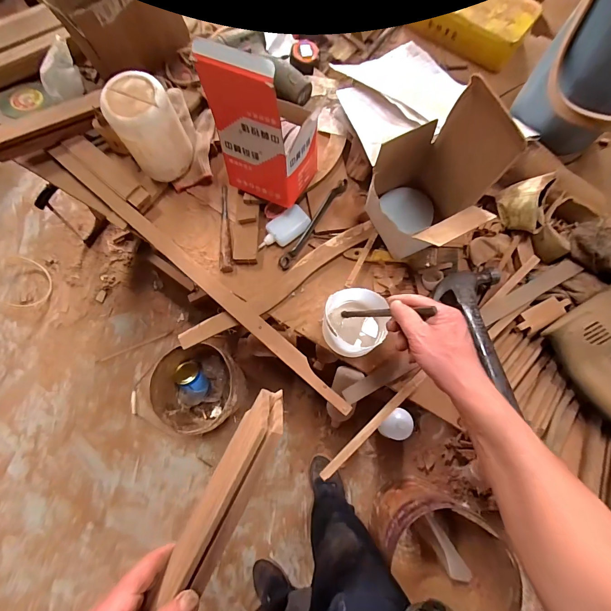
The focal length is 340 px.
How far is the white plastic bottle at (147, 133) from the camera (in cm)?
56.9
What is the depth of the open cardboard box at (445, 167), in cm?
48.9
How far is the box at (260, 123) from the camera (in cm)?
50.8
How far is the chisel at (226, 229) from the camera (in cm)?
61.7
